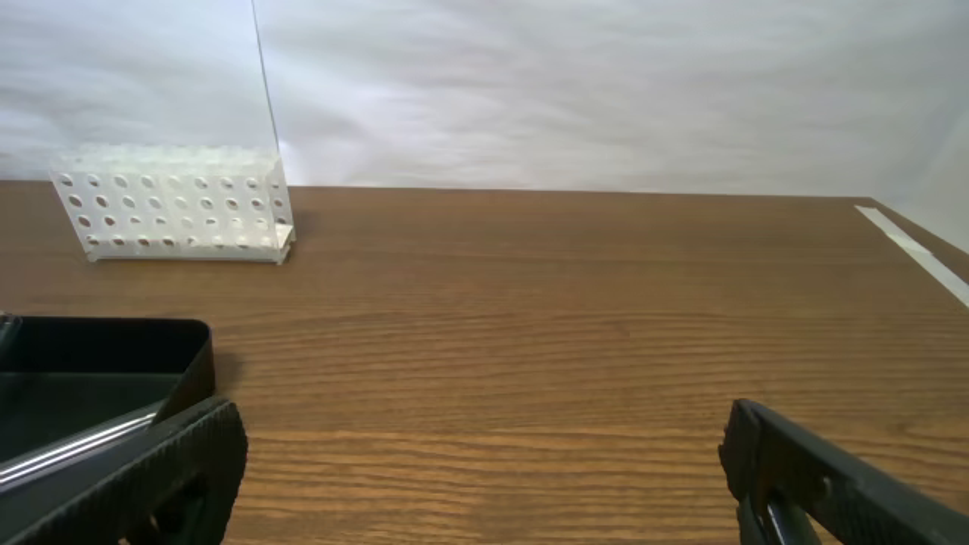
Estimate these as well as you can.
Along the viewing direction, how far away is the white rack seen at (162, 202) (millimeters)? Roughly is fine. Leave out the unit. 433
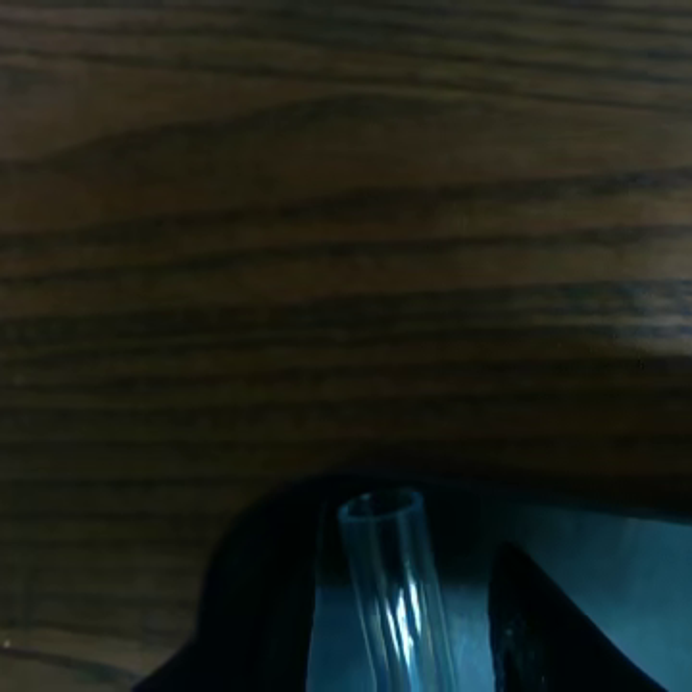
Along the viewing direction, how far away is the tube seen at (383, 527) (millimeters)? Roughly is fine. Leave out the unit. 125
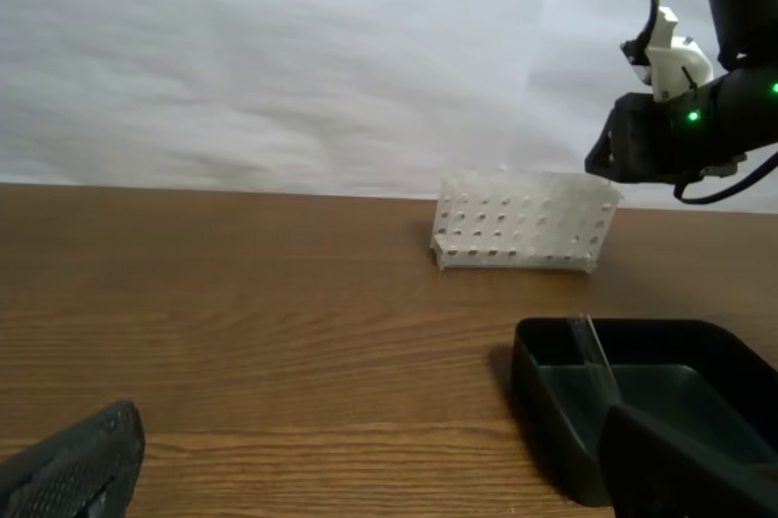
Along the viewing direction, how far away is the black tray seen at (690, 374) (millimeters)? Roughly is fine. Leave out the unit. 383
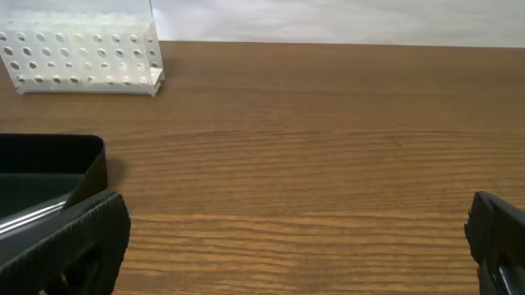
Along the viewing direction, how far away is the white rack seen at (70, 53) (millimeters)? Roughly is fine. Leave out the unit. 434
